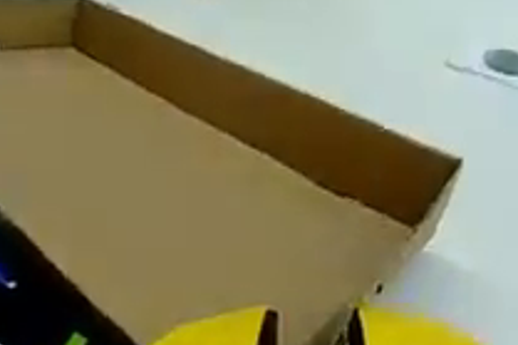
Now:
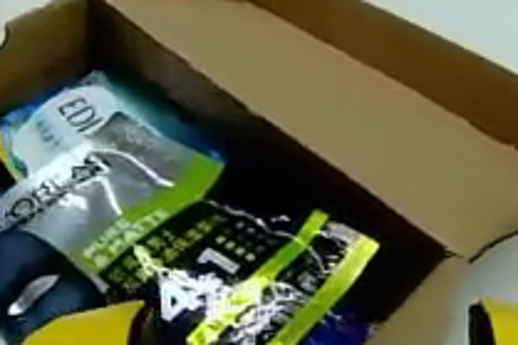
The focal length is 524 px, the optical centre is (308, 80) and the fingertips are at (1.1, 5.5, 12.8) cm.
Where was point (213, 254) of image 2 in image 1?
out of view
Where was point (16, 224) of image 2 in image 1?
out of view
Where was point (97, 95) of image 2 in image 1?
out of view
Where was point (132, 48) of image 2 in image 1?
out of view
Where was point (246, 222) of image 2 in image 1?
out of view
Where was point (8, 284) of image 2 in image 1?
out of view
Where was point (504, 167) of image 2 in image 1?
[345, 228]
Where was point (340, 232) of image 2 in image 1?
out of view
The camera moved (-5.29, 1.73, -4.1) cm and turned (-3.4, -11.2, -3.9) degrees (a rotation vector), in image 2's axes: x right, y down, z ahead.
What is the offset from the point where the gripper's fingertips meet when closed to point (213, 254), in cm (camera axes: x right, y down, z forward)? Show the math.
Same point in image 1: out of view, so can't triangulate
Depth ≈ 18.4 cm
Right of the camera ≈ -3.5 cm
Down from the camera ≈ 6.4 cm
Offset = (right, down, depth) - fingertips = (-3.5, 6.4, 18.4) - (1.1, 5.5, 12.8) = (-4.6, 0.9, 5.6) cm
Between the fingers? no
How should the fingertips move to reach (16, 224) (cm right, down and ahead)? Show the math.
Same point in image 1: out of view, so can't triangulate
Depth ≈ 20.0 cm
Right of the camera ≈ -12.9 cm
Down from the camera ≈ 6.4 cm
Offset = (right, down, depth) - fingertips = (-12.9, 6.4, 20.0) - (1.1, 5.5, 12.8) = (-14.0, 0.9, 7.2) cm
Between the fingers? no
